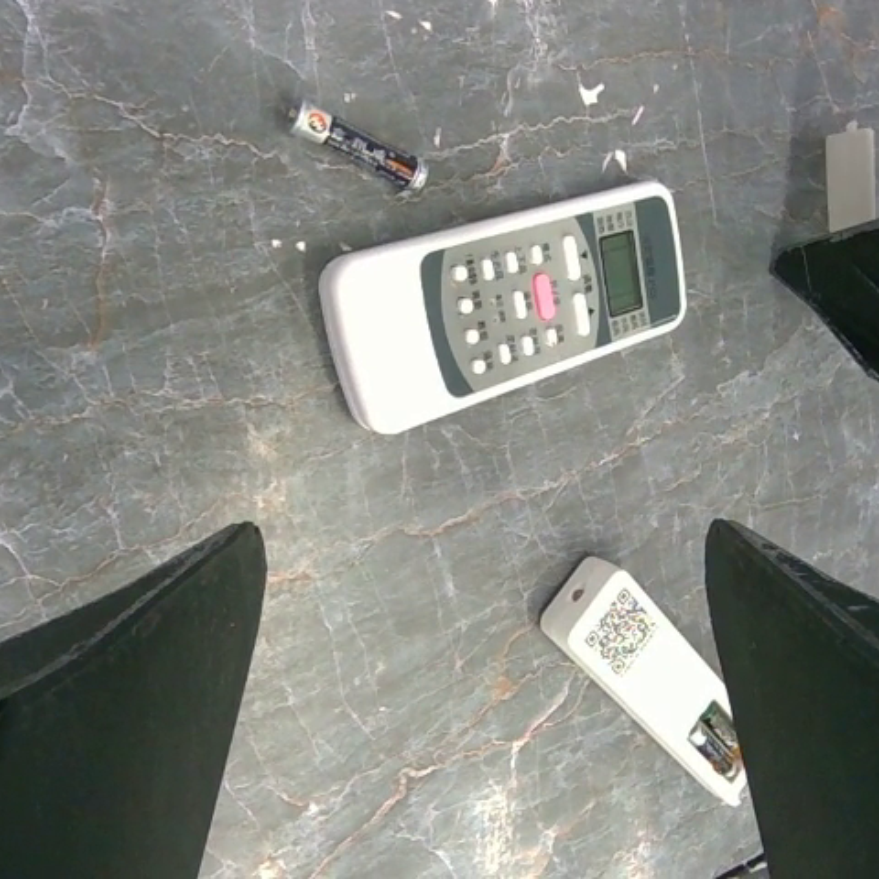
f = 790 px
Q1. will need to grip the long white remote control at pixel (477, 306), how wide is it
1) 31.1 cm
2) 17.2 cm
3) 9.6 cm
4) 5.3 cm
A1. 4

